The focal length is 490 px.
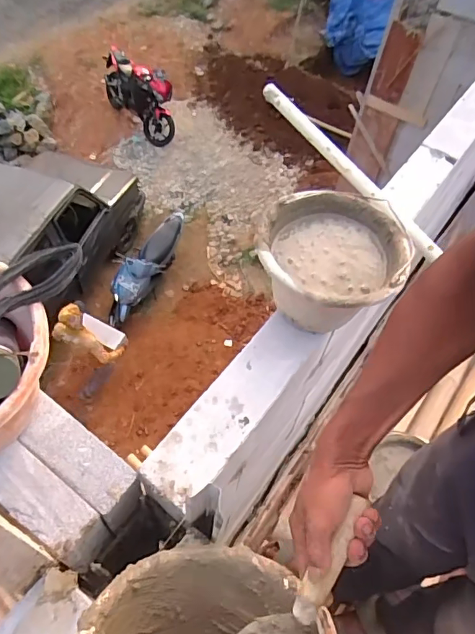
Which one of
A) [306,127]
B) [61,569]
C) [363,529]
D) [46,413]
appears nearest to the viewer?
[363,529]

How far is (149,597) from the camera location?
0.562 m

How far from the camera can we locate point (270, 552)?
1.210 meters

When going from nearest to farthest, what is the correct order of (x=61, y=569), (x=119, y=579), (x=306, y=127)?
(x=119, y=579), (x=61, y=569), (x=306, y=127)

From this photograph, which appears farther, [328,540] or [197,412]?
[197,412]

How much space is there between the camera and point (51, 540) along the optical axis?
0.674 m

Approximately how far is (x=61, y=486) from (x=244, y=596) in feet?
1.020

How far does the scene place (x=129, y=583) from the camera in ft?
1.787

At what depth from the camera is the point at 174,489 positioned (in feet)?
2.377

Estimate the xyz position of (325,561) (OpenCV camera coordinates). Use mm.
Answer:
(81, 223, 444)

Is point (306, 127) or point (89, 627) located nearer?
point (89, 627)

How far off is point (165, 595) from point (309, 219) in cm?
62.2

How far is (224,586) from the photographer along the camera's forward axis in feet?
1.925

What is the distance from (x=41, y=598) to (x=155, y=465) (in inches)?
8.57

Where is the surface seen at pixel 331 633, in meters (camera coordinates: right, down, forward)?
(0.096, 0.325, 0.499)

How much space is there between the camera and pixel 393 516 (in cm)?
78.8

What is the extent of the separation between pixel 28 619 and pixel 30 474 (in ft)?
0.613

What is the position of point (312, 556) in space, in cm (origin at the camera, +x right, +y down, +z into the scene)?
(6.9, 21.9, 44.3)

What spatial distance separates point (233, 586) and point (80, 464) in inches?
11.64

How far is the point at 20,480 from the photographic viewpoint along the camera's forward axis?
0.710 metres

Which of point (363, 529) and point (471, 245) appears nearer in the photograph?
point (471, 245)

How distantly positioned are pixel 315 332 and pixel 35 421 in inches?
19.73

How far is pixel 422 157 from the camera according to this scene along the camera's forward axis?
1.225m
